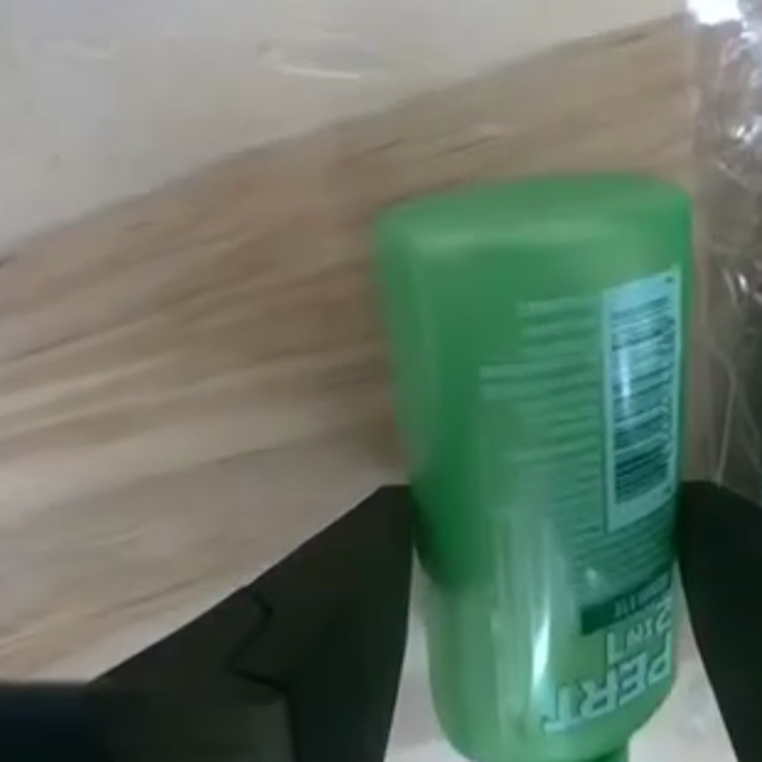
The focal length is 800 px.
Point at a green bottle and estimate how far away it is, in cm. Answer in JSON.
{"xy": [532, 266], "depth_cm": 8.3}
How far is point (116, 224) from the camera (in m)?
0.101
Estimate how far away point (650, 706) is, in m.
0.104
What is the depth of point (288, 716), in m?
0.056
